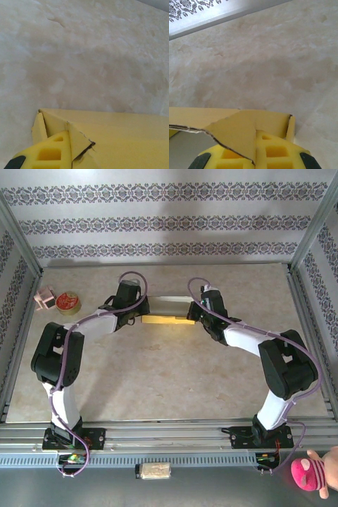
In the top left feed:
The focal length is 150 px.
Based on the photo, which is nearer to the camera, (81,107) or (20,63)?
(20,63)

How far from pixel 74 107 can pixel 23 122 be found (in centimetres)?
6.7

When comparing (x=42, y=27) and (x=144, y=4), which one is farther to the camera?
(x=144, y=4)

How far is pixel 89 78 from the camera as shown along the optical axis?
227mm

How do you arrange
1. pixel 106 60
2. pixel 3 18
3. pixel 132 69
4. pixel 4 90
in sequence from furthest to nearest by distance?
pixel 132 69, pixel 106 60, pixel 3 18, pixel 4 90

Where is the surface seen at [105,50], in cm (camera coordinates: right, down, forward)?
(3.6, -5.8, 26.0)

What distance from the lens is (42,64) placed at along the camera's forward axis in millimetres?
197

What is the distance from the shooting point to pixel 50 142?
75mm

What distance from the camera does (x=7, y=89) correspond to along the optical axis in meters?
0.166

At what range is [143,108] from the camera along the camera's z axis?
0.859 ft

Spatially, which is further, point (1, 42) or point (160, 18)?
point (160, 18)

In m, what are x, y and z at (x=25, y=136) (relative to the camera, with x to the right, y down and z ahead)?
(-0.067, 0.059, 0.161)

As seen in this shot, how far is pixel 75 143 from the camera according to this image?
0.244 feet

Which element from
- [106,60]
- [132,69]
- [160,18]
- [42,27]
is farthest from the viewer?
[160,18]

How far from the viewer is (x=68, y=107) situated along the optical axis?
197 mm

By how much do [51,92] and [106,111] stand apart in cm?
8.7

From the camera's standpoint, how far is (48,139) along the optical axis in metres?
0.079

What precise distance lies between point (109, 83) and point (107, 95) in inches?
0.82

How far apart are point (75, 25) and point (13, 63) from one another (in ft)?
0.398

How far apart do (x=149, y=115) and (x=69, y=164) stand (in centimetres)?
23.2

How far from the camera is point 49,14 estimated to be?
0.743 ft

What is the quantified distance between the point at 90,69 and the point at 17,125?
0.431 ft

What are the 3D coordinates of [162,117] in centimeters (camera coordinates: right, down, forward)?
(13.6, 5.7, 27.0)
